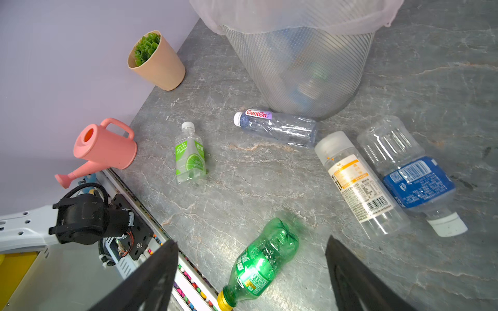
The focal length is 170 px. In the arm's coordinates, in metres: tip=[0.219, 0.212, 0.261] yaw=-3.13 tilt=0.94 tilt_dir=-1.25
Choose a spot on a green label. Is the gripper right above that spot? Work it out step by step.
Green label: pixel (255, 282)
Where the gripper would land: (303, 236)
Gap right in the picture ≈ -0.073 m
Gap up in the picture ≈ -0.058 m
Picture right, in the arm's axes = (cos(yaw), sin(yaw)) = (cos(-3.13), sin(-3.13)) = (-1.000, -0.012)
Picture up, in the arm's axes = (-sin(yaw), cos(yaw)) = (0.012, -1.000)
Move = gap right * picture right + gap up * picture up = -0.073 * (-1.000, -0.012) + (-0.058) * (0.012, -1.000) = (0.072, 0.059) m
Target = tip + move = (0.219, 0.212) + (0.072, 0.059) = (0.291, 0.271) m
Distance to move = sqrt(0.072^2 + 0.059^2) = 0.093 m
Lined up (within 0.02 m)? 0.093 >= 0.02, so no
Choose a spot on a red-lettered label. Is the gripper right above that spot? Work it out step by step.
Red-lettered label: pixel (265, 114)
Where the gripper would land: (303, 236)
Gap right in the picture ≈ -0.045 m
Gap up in the picture ≈ 0.215 m
Picture right, in the arm's axes = (cos(yaw), sin(yaw)) = (cos(-3.13), sin(-3.13)) = (-1.000, -0.012)
Picture up, in the arm's axes = (-sin(yaw), cos(yaw)) = (0.012, -1.000)
Move = gap right * picture right + gap up * picture up = -0.045 * (-1.000, -0.012) + 0.215 * (0.012, -1.000) = (0.048, -0.214) m
Target = tip + move = (0.219, 0.212) + (0.048, -0.214) = (0.267, -0.002) m
Distance to move = sqrt(0.048^2 + (-0.214)^2) = 0.219 m
Lined up (within 0.02 m)? 0.219 >= 0.02, so no
